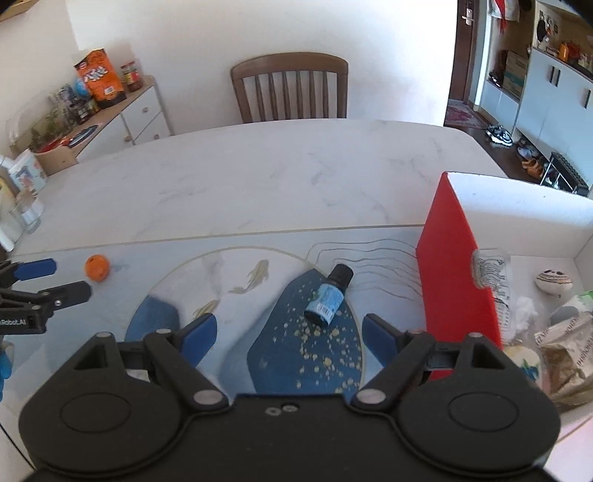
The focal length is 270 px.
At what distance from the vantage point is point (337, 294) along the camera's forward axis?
9.59 inches

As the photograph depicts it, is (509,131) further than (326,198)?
Yes

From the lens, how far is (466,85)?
2.113 meters

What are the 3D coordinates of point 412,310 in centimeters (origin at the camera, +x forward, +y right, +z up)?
(24.8, 11.9, -5.6)

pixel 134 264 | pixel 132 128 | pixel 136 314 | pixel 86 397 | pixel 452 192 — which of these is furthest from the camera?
pixel 132 128

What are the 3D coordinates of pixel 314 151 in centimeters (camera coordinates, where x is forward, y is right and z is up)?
(42.8, 3.9, 16.5)

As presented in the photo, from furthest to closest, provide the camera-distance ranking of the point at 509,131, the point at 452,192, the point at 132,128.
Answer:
the point at 509,131
the point at 132,128
the point at 452,192

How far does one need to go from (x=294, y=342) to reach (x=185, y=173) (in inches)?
13.45

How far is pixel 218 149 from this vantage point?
0.467m

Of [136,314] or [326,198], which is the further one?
[326,198]

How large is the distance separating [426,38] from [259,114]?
2.608ft

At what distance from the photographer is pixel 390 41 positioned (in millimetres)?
804

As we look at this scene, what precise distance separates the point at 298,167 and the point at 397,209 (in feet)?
0.535

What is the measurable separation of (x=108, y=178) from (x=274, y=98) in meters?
0.785

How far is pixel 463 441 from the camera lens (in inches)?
1.43

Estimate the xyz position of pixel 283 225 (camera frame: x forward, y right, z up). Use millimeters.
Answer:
(333, -8, 33)

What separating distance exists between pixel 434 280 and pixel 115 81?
119.4cm

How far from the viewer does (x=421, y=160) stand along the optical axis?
39.4cm

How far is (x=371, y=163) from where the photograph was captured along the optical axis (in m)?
0.396

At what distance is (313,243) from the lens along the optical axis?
311 mm

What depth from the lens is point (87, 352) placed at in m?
0.067

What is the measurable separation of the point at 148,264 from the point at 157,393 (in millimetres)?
304

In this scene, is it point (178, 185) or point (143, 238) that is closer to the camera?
point (143, 238)
